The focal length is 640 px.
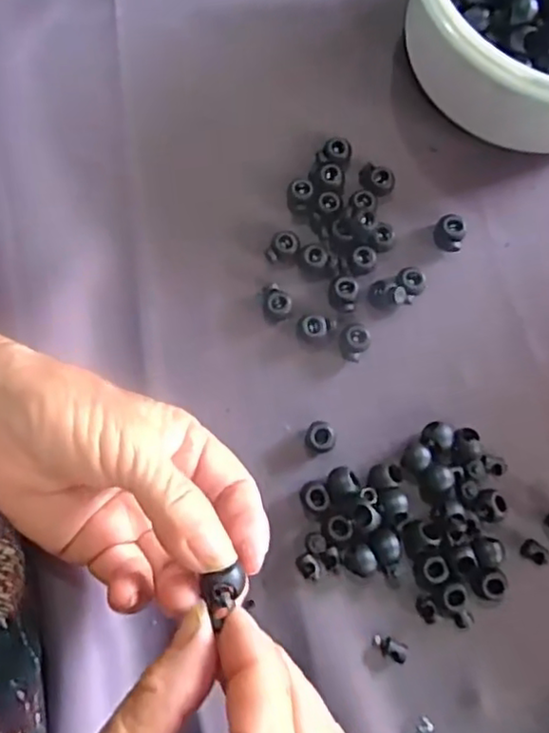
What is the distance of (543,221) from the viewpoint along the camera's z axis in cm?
34.5

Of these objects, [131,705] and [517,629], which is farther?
[517,629]

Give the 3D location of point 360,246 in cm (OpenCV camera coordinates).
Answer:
(4.5, -6.4, 33.4)

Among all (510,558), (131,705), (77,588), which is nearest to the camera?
(131,705)

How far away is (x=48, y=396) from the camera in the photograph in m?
0.232

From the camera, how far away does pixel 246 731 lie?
180 millimetres

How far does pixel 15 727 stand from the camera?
0.255m

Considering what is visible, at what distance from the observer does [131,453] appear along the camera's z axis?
230 millimetres

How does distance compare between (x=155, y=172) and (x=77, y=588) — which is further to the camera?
(x=155, y=172)

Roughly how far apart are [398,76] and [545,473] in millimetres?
230

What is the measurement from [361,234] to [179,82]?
0.142 m

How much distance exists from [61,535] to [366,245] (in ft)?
0.662

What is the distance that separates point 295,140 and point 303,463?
178 mm

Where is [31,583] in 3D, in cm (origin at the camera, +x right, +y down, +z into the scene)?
(-10.8, 9.5, 28.8)

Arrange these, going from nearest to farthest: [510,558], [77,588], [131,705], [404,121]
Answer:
[131,705] → [77,588] → [510,558] → [404,121]

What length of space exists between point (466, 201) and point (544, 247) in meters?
0.048

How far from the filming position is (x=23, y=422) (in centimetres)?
23.3

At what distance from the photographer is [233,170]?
352mm

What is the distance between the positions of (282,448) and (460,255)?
0.140 m

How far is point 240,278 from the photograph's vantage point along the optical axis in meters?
0.340

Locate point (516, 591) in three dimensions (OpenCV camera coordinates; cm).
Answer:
(11.6, 10.7, 31.8)

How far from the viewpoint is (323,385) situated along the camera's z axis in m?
0.333

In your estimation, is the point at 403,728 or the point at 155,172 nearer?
the point at 403,728
